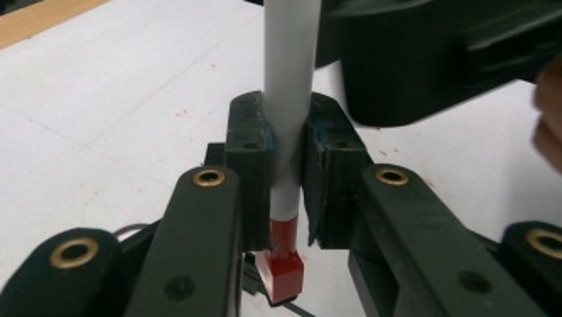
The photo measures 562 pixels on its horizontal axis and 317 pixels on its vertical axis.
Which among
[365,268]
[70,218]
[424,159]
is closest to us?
[365,268]

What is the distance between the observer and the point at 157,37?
353 mm

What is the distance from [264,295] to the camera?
18.0 centimetres

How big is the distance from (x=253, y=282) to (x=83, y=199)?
0.368 ft

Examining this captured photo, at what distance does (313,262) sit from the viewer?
0.660ft

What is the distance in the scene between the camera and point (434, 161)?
274 millimetres

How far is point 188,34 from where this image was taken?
14.34 inches

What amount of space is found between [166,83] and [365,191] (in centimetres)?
26.4

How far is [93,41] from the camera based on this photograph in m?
0.334

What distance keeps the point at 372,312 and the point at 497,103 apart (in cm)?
33.0

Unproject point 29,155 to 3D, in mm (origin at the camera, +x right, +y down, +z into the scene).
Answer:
(-163, -2, 228)

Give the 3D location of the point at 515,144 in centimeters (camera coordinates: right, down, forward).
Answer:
(18.7, -1.2, 30.1)

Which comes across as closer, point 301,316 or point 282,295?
point 282,295

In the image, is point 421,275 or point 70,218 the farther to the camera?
point 70,218

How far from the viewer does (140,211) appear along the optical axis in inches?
8.24

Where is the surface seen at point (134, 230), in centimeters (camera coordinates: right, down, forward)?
(-8.1, 3.9, 19.9)

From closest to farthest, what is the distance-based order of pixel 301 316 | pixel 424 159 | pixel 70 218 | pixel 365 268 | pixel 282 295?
pixel 365 268
pixel 282 295
pixel 301 316
pixel 70 218
pixel 424 159

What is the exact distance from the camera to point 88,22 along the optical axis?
35.8 centimetres

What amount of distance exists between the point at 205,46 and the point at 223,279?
0.332 metres

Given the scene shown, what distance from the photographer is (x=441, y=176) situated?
263mm

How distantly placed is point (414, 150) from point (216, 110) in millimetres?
153

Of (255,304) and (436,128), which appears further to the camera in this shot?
(436,128)

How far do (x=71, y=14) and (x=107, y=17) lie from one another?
5.8 centimetres
